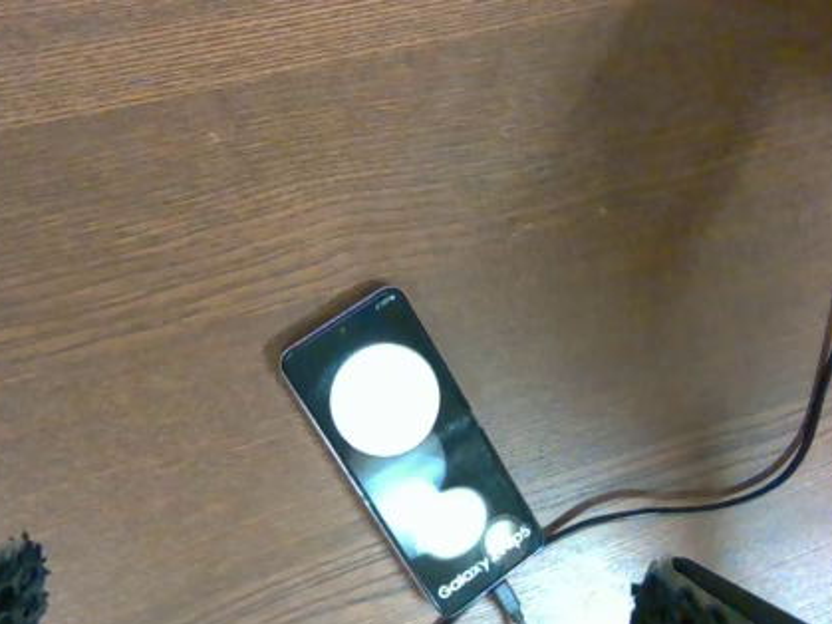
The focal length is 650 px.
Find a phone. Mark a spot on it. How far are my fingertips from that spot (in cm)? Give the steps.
Where the fingertips would meet: pixel (348, 587), depth ≈ 9.5 cm
Phone: pixel (374, 384), depth ≈ 31.7 cm
Forward = object depth - fingertip depth = 31.7 - 9.5 = 22.2 cm
Right of the fingertips ≈ 1.0 cm
Down from the fingertips ≈ -2.1 cm
Total distance = √(forward² + right² + down²) = √(22.2² + 1.0² + (-2.1)²) = 22.3 cm
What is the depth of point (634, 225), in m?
0.35
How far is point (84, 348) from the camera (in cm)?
29.2
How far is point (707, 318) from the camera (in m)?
0.37
